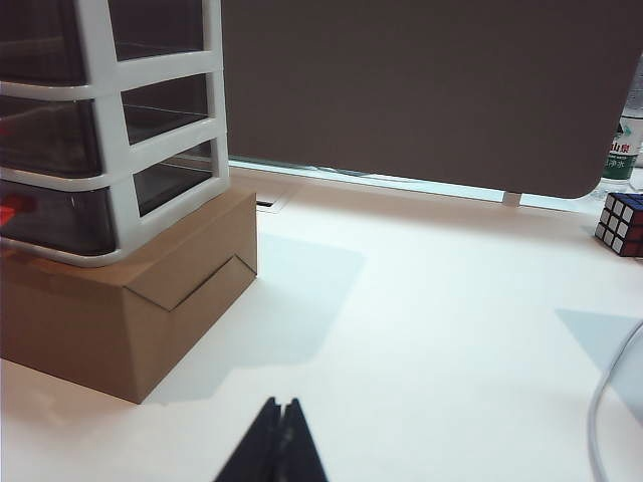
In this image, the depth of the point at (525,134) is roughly 23.3 in.
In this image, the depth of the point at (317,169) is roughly 29.0 in.
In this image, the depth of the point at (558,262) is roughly 20.1 in.
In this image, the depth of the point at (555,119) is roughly 22.6 in.
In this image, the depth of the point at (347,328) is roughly 15.2 in.
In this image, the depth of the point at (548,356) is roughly 14.4 in.
